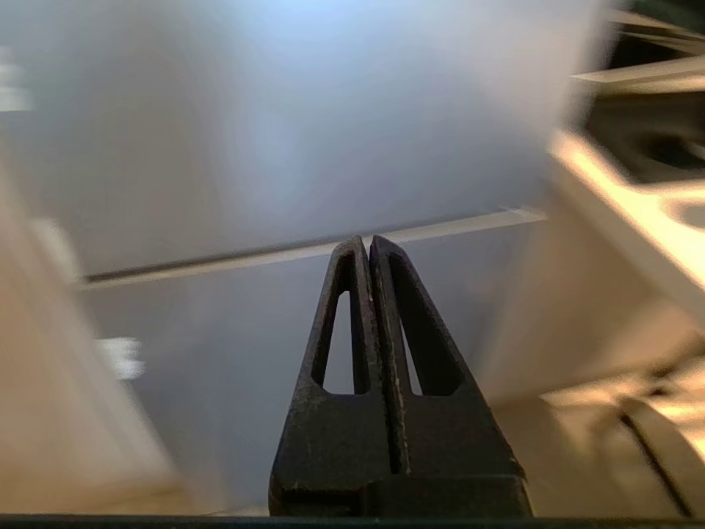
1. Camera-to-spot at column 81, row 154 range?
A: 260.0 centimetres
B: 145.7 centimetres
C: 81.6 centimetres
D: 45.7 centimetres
D
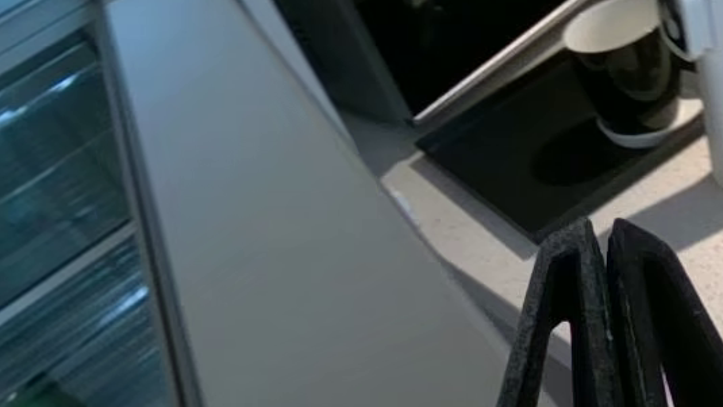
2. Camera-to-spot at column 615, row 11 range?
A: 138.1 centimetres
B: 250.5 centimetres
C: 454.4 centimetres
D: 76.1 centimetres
D
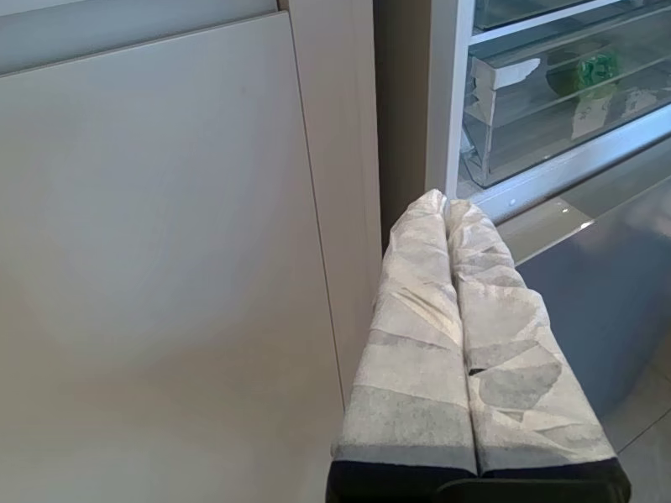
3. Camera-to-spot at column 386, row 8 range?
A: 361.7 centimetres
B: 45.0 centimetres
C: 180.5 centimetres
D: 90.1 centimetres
B
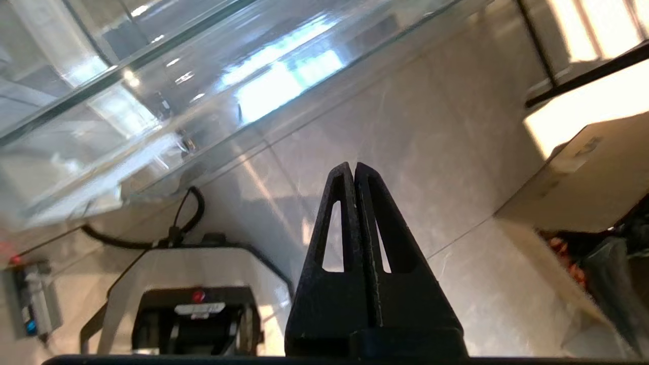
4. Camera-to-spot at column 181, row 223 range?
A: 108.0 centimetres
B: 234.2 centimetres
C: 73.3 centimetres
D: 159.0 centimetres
A
